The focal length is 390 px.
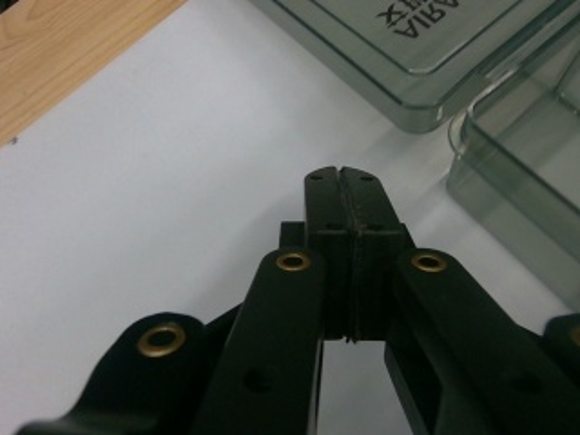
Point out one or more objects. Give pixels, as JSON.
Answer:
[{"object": "tray wall", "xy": [562, 209]}]

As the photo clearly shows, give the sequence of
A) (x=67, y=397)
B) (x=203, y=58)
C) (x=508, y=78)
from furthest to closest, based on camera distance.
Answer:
(x=203, y=58) > (x=67, y=397) > (x=508, y=78)

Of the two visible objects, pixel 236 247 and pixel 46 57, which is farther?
pixel 46 57

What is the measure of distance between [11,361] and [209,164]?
0.089 metres

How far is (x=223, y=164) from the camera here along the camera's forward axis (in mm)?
137

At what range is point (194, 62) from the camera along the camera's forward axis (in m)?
0.153

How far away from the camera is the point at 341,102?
134mm

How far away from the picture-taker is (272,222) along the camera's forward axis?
0.126 m

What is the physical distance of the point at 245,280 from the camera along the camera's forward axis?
12.2 centimetres

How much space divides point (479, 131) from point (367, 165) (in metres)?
0.051

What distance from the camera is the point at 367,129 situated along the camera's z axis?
0.424ft

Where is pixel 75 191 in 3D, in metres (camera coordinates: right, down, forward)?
(-0.077, -0.010, 0.146)

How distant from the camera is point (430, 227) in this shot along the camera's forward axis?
115 millimetres

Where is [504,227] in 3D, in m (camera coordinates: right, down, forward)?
(0.054, 0.002, 0.096)

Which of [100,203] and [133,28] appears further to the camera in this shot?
[133,28]

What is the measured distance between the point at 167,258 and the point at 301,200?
4.7 cm

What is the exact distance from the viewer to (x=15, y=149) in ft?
0.516

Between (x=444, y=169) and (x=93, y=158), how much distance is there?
0.124 metres
